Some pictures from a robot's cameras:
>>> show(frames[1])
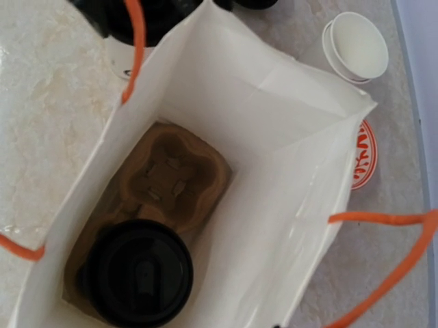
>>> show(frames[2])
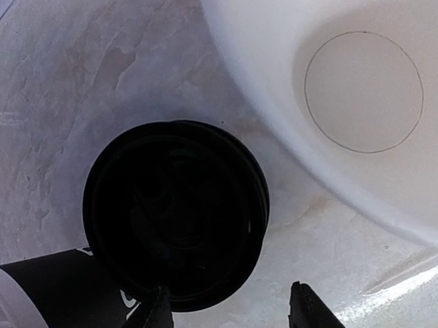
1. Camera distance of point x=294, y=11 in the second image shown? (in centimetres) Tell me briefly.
14.4 cm from the camera.
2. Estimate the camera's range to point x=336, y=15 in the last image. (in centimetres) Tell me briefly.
14.2 cm.
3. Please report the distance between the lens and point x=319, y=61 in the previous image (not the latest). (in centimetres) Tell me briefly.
40.1 cm, roughly.
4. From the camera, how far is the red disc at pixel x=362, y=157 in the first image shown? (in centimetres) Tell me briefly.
Around 46.4 cm.
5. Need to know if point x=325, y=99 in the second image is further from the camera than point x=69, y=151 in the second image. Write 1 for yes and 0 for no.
0
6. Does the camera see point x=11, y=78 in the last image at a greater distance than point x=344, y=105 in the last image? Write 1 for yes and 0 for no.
1
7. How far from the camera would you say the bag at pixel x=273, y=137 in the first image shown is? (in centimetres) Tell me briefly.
Close to 28.2 cm.
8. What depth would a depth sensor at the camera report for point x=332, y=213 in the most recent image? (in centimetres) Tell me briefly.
About 15.0 cm.
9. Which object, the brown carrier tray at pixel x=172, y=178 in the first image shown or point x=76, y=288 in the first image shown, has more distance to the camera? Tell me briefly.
Looks like the brown carrier tray at pixel x=172, y=178 in the first image shown.
